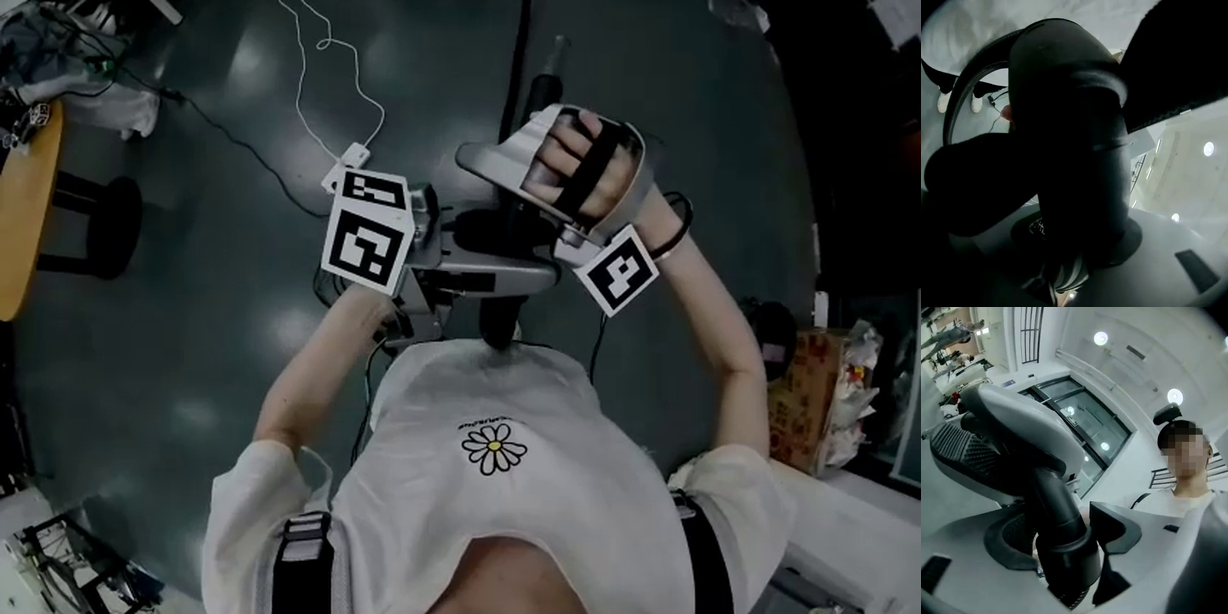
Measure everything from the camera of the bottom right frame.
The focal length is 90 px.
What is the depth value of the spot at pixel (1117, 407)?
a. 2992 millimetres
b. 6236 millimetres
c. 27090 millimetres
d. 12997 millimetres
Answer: a.
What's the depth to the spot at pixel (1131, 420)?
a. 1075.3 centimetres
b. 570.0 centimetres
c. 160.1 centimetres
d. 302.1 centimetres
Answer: d.
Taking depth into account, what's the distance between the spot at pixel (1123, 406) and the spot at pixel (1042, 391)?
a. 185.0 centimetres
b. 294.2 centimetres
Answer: b.
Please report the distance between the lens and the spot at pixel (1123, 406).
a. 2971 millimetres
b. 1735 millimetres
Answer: a.
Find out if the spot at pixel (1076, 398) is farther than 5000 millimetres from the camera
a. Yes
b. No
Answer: b.
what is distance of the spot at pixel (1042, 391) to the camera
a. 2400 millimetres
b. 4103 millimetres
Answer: a.
